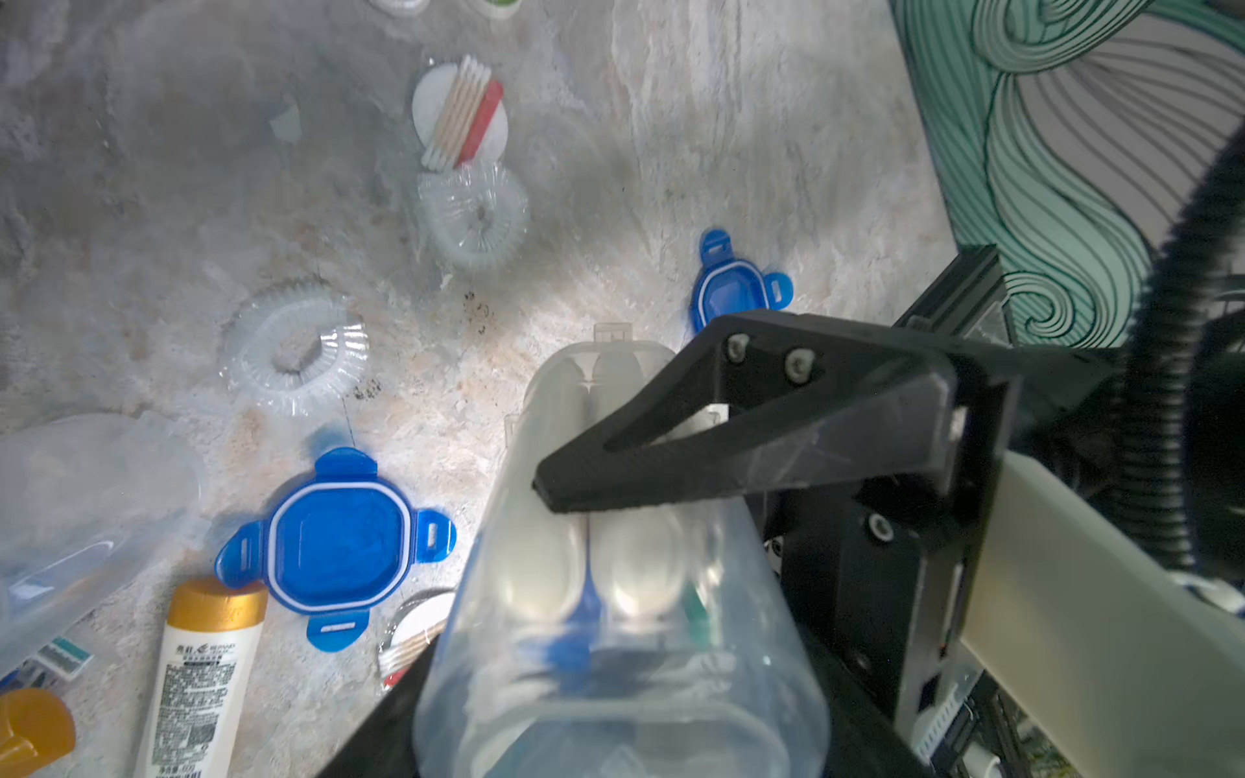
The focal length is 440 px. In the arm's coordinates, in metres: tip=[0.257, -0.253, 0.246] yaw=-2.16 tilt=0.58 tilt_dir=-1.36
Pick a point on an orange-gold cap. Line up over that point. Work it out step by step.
Orange-gold cap: at (209, 606)
Where the gripper would land: (477, 452)
Gap right in the picture ≈ -0.144 m
Gap up in the picture ≈ -0.063 m
Picture right, in the arm's axes = (cos(yaw), sin(yaw)) = (cos(-2.16), sin(-2.16)) = (-0.556, -0.831)
Picture up, in the arm's axes = (-sin(yaw), cos(yaw)) = (0.831, -0.556)
Move = gap right * picture right + gap up * picture up = -0.144 * (-0.556, -0.831) + (-0.063) * (0.831, -0.556) = (0.028, 0.155) m
New position = tip + move = (0.257, -0.253) + (0.028, 0.155) = (0.285, -0.098) m
Distance to move = sqrt(0.028^2 + 0.155^2) = 0.158 m
Lined up to begin with (within 0.02 m)? 0.158 >= 0.02, so no
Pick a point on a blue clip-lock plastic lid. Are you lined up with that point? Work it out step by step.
Blue clip-lock plastic lid: at (339, 544)
Where the gripper would land: (477, 452)
Gap right in the picture ≈ -0.086 m
Gap up in the picture ≈ -0.046 m
Picture right, in the arm's axes = (cos(yaw), sin(yaw)) = (cos(-2.16), sin(-2.16)) = (-0.556, -0.831)
Picture up, in the arm's axes = (-sin(yaw), cos(yaw)) = (0.831, -0.556)
Move = gap right * picture right + gap up * picture up = -0.086 * (-0.556, -0.831) + (-0.046) * (0.831, -0.556) = (0.010, 0.097) m
New position = tip + move = (0.257, -0.253) + (0.010, 0.097) = (0.267, -0.156) m
Distance to move = sqrt(0.010^2 + 0.097^2) = 0.098 m
Lined up (within 0.02 m)? 0.098 >= 0.02, so no
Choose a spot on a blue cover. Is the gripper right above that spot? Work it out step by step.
Blue cover: at (733, 287)
Where the gripper would land: (477, 452)
Gap right in the picture ≈ 0.221 m
Gap up in the picture ≈ 0.121 m
Picture right, in the arm's axes = (cos(yaw), sin(yaw)) = (cos(-2.16), sin(-2.16)) = (-0.556, -0.831)
Picture up, in the arm's axes = (-sin(yaw), cos(yaw)) = (0.831, -0.556)
Move = gap right * picture right + gap up * picture up = 0.221 * (-0.556, -0.831) + 0.121 * (0.831, -0.556) = (-0.022, -0.251) m
New position = tip + move = (0.257, -0.253) + (-0.022, -0.251) = (0.235, -0.504) m
Distance to move = sqrt((-0.022)^2 + (-0.251)^2) = 0.252 m
Lined up (within 0.02 m)? 0.252 >= 0.02, so no
